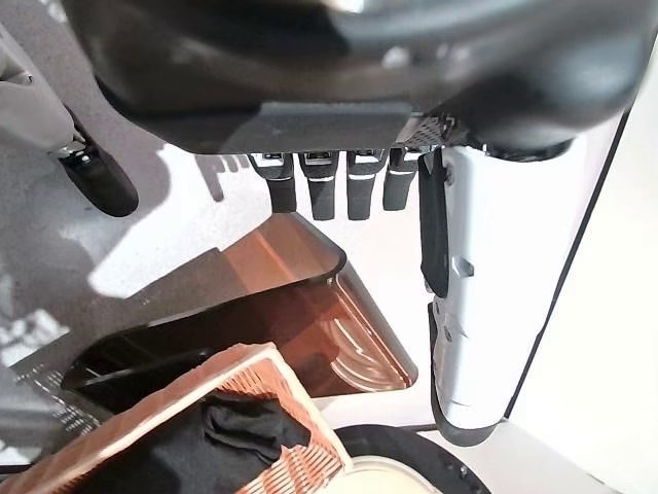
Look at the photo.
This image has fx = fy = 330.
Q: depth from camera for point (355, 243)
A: 78.0 cm from the camera.
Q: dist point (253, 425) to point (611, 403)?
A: About 142.2 cm.
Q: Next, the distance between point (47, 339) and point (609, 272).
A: I get 161.7 cm.
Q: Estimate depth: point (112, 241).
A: Close to 54.2 cm.
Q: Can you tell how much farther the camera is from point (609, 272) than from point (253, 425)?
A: 87.3 cm behind.
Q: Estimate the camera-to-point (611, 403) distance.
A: Point (611, 403) sits about 120.3 cm away.
